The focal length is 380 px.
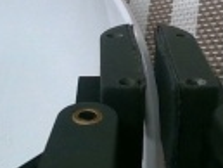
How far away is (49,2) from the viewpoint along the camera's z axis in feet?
0.590

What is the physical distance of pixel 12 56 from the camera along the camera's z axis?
203 mm

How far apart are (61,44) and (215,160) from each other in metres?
0.112

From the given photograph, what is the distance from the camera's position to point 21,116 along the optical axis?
0.608ft

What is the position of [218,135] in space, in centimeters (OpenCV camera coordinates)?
(1.9, 0.9, 6.9)

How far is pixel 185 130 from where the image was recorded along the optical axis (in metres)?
0.077

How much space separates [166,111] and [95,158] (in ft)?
0.087

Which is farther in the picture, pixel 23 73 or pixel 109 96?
pixel 23 73

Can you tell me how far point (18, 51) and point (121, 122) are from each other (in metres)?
0.136

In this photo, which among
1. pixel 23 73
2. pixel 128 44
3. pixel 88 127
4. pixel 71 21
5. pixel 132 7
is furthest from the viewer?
pixel 23 73

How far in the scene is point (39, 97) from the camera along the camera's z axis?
17.8 centimetres

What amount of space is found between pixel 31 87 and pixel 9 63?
1.14 inches

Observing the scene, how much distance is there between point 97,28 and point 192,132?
0.271 feet

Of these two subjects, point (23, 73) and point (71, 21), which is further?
point (23, 73)

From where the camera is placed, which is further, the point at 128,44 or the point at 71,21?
the point at 71,21

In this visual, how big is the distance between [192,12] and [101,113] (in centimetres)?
6.8

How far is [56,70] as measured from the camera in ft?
0.566

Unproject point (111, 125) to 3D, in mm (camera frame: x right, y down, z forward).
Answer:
(0, 7, 68)

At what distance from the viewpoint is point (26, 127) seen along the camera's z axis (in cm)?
17.9

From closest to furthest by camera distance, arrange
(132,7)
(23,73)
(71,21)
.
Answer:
(132,7) → (71,21) → (23,73)

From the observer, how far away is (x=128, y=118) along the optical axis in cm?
7.7

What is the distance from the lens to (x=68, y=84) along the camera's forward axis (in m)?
0.163

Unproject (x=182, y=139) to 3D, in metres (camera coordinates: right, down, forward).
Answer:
(0.014, 0.011, 0.078)
